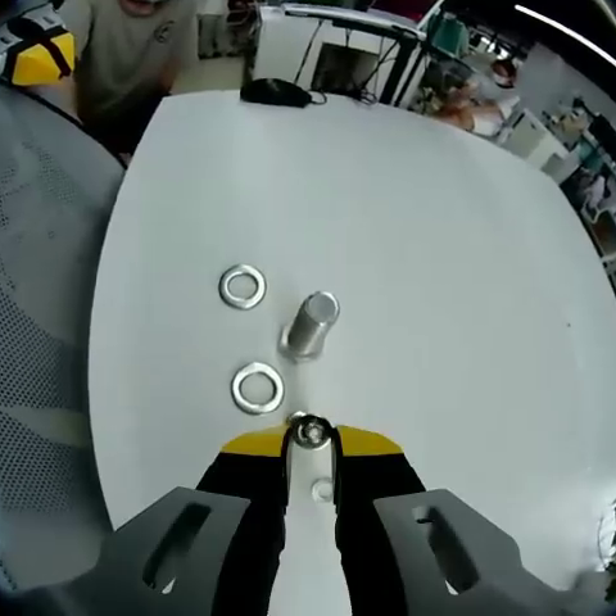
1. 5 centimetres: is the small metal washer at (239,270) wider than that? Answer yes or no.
No.
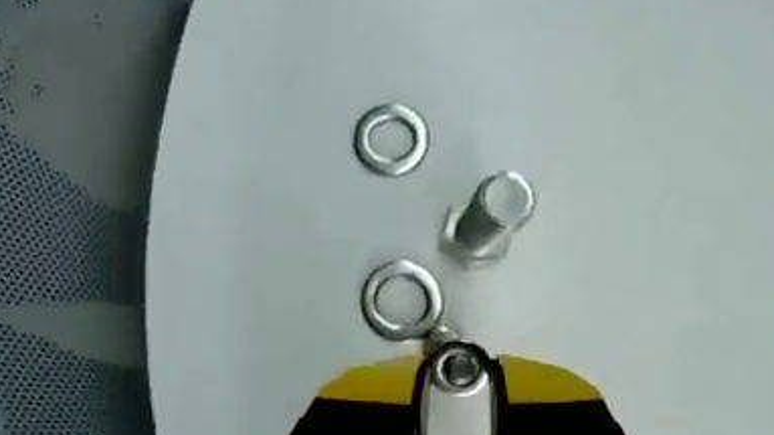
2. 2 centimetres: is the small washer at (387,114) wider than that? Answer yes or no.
Yes.
